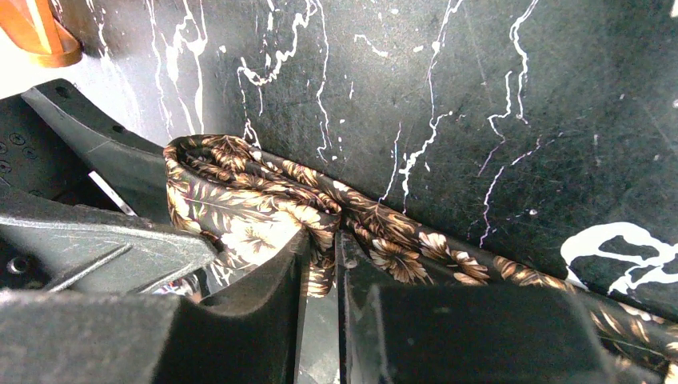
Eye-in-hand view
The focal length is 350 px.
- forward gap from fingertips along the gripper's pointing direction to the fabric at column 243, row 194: 11 millimetres
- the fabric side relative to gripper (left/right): Left
